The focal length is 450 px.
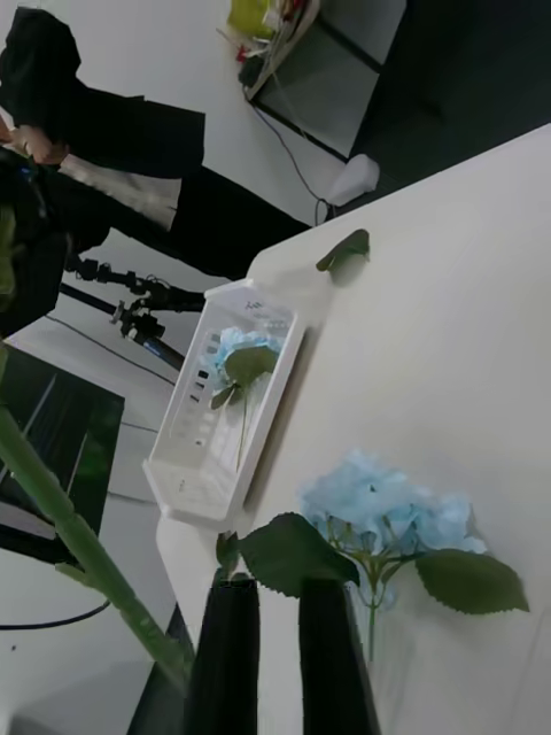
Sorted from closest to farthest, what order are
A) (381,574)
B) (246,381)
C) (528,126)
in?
(381,574) → (246,381) → (528,126)

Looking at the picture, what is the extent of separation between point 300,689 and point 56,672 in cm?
247.2

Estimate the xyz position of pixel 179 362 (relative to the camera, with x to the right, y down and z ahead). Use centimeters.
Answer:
(-26.8, -2.0, 135.2)

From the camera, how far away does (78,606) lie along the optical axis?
7.341ft

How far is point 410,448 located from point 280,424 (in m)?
0.274

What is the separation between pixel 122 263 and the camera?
87.13 inches

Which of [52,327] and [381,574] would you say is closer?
[381,574]

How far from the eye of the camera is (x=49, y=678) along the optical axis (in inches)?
89.17

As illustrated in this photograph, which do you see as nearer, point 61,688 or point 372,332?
point 372,332

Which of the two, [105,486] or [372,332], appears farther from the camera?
[105,486]

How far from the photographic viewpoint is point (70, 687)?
2.320 metres

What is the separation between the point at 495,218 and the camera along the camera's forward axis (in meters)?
0.428

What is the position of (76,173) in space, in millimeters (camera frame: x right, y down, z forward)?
(-627, -634, 1454)

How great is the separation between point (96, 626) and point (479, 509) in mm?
2540

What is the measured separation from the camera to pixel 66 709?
2.338 metres

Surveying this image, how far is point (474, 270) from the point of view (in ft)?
1.408

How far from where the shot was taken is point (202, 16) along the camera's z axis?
2.122 meters

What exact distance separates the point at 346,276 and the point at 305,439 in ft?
0.791

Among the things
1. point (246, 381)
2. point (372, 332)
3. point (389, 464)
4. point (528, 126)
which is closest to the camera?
point (389, 464)

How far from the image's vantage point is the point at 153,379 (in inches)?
96.85

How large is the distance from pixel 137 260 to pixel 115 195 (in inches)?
28.86

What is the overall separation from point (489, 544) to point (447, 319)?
211 millimetres

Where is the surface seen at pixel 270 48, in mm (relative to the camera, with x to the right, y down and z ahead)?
(4, -1455, 2028)
